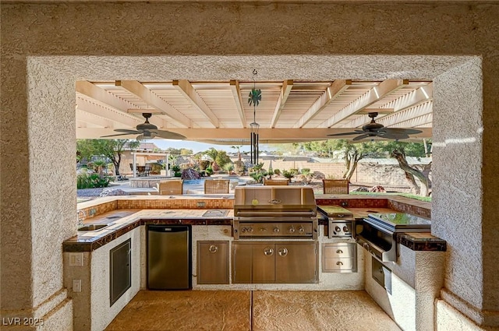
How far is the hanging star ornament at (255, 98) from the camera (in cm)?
311.5
